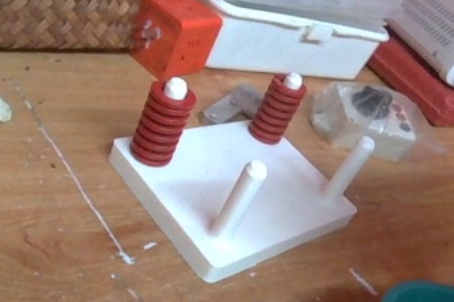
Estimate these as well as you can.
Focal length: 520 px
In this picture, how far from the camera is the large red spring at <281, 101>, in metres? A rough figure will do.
0.41

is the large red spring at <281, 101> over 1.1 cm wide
Yes.

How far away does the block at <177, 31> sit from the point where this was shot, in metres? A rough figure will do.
0.44

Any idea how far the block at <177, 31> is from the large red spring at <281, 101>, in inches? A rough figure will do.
4

